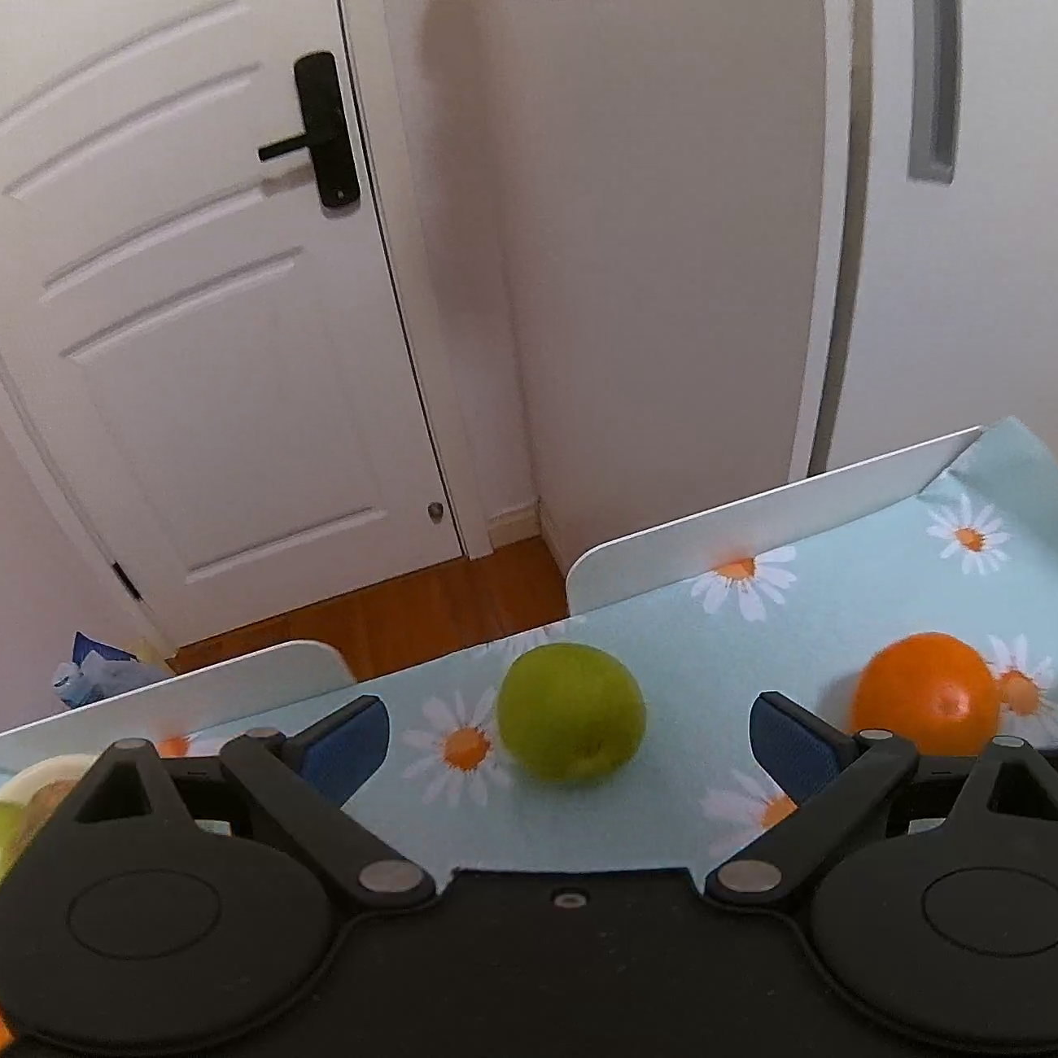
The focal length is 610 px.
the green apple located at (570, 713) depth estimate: 7.7 in
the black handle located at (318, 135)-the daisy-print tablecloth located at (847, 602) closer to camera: The daisy-print tablecloth
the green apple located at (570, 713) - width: 2.1 in
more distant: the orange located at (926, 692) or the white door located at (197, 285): The white door
